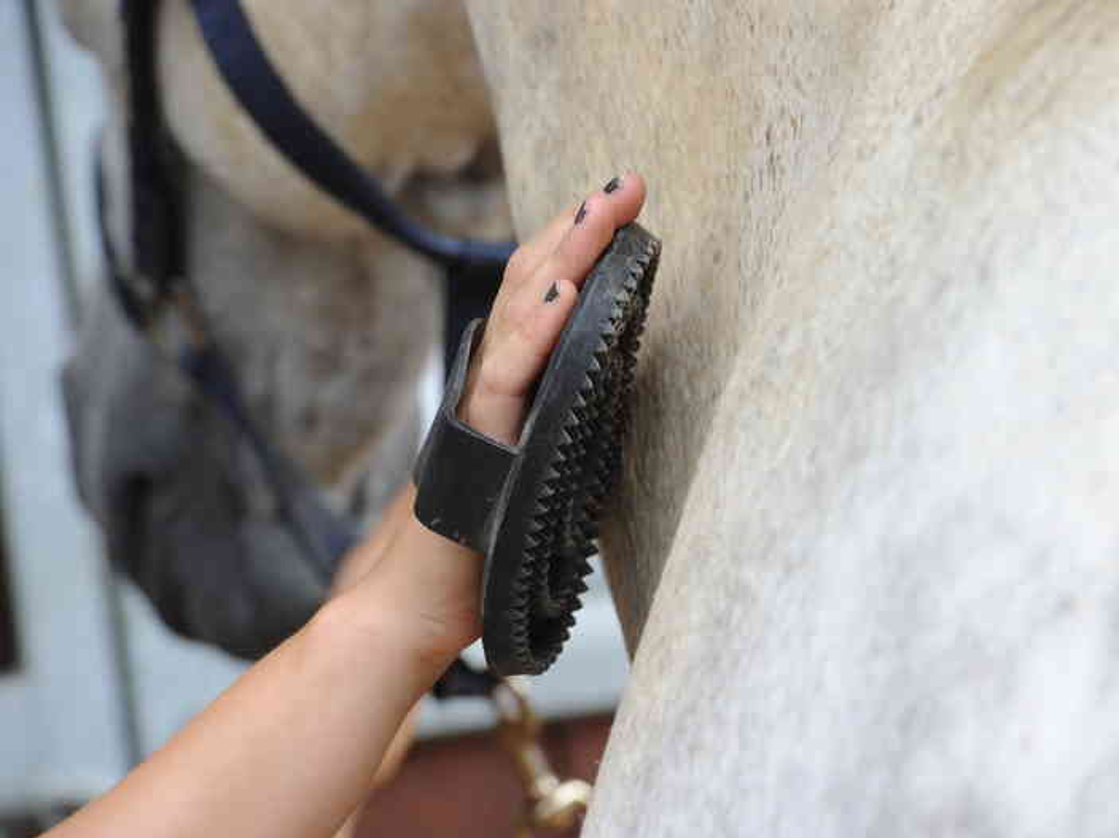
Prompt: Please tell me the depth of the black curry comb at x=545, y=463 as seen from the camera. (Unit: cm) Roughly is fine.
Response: roughly 68 cm

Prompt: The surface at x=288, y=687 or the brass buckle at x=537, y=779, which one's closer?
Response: the surface at x=288, y=687

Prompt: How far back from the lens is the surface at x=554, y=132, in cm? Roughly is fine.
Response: roughly 81 cm

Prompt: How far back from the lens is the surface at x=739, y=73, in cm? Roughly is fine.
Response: roughly 72 cm

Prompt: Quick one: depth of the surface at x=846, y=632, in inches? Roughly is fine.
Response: roughly 23 in

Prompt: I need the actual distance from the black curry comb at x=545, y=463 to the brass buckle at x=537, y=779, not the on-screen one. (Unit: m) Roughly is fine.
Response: roughly 0.44 m

